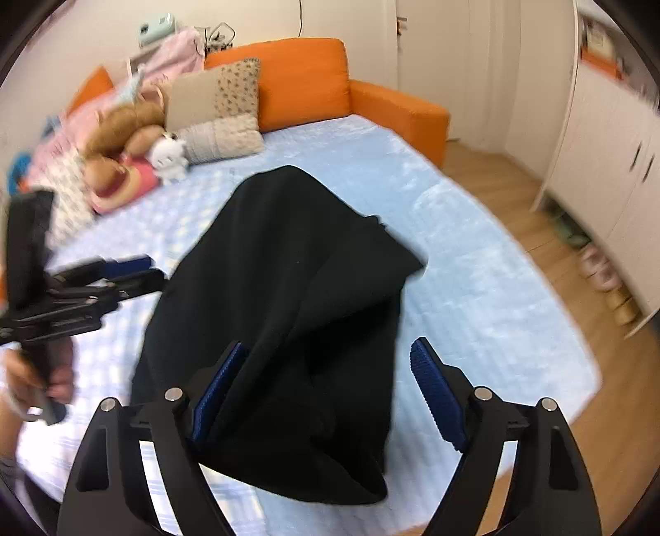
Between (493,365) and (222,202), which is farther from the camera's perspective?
(222,202)

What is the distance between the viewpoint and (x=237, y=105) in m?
0.636

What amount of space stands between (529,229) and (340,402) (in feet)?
4.588

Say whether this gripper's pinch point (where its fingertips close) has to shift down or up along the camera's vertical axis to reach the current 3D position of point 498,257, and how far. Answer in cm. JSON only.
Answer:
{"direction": "up", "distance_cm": 6.2}

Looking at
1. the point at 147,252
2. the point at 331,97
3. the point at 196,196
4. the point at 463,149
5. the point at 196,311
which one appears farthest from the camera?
the point at 463,149

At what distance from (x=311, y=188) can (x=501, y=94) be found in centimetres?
207.2

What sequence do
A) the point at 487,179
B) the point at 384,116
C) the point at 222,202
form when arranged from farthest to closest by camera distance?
the point at 487,179
the point at 384,116
the point at 222,202

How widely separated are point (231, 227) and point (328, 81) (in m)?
0.878

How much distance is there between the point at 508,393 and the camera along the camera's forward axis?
0.650ft

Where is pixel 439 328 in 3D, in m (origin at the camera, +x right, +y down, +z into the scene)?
(0.126, 0.063, 0.267)

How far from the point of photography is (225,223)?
0.905 feet

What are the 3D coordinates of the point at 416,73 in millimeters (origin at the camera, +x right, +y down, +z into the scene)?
(548, -1267, 1160)

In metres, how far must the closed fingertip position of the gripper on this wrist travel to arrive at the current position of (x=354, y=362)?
0.098

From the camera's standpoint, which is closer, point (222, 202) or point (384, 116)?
point (222, 202)

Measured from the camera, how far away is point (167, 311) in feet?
0.690

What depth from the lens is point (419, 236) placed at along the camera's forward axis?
364mm

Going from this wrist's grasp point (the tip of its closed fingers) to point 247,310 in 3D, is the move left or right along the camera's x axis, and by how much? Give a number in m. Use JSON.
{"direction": "left", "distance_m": 0.069}

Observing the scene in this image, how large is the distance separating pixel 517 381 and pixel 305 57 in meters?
1.133

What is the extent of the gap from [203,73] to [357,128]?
57.6 centimetres

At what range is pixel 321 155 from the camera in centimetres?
63.7

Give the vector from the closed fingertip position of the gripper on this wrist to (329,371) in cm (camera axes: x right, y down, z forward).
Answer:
(-0.1, 4.7, 7.8)

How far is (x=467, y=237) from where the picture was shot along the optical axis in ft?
1.150

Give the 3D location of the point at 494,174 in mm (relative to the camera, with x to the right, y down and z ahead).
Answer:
(1167, -708, 1420)

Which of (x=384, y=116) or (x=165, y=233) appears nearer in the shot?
(x=165, y=233)

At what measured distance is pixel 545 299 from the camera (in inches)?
10.38

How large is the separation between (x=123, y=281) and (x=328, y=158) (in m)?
0.575

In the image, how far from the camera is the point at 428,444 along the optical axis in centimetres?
19.2
